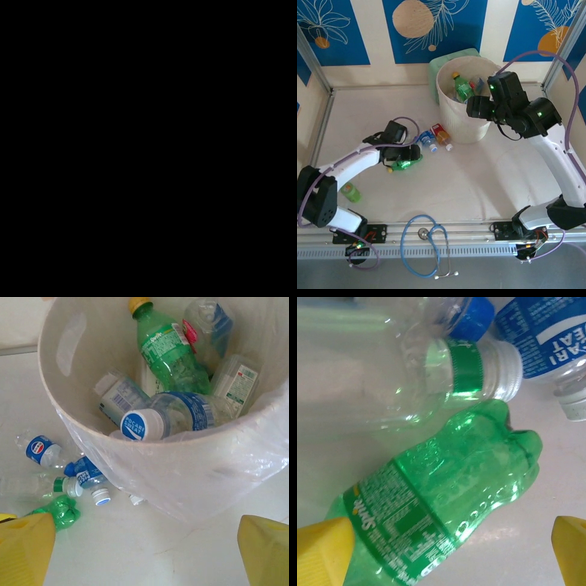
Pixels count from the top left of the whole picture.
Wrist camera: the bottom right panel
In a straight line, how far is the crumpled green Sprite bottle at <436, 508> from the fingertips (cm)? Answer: 1.7cm.
